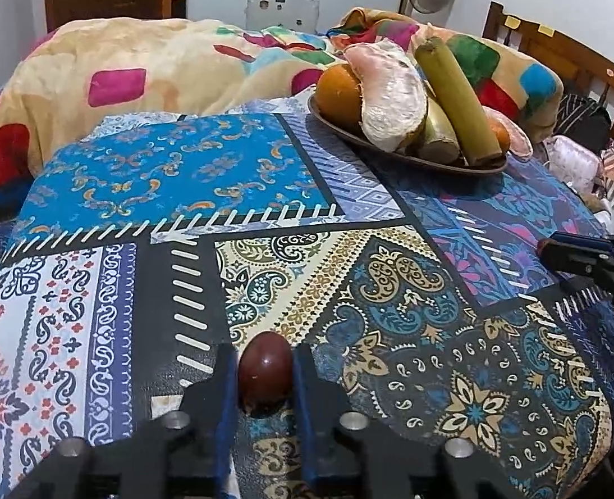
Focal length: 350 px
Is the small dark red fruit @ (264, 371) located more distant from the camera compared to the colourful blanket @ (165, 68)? no
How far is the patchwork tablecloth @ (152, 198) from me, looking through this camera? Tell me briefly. Somewhere near 19.6 centimetres.
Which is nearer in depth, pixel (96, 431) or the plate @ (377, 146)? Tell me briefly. Pixel (96, 431) is closest.
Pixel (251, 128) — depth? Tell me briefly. The camera is 27.6 centimetres from pixel (251, 128).
